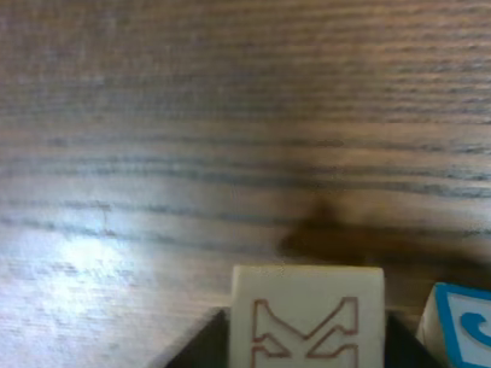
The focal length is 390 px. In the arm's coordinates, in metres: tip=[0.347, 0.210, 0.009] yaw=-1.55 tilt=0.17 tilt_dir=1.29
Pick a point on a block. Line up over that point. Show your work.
Block: at (309, 308)
Going straight down, the gripper lands at: (303, 328)
Error right in the picture ~ 0.002 m
Error up in the picture ~ 0.010 m
Picture right, in the arm's axes = (cos(yaw), sin(yaw)) = (cos(-1.55), sin(-1.55)) = (0.021, -1.000)
Picture up, in the arm's axes = (-sin(yaw), cos(yaw)) = (1.000, 0.021)
Move = error right * picture right + error up * picture up = 0.002 * (0.021, -1.000) + 0.010 * (1.000, 0.021) = (0.010, -0.002) m
Goal = tip + move = (0.347, 0.210) + (0.010, -0.002) = (0.357, 0.208) m
Distance to move = sqrt(0.010**2 + (-0.002)**2) = 0.010 m
Lined up before moving (within 0.02 m)? 0.010 < 0.02, so yes
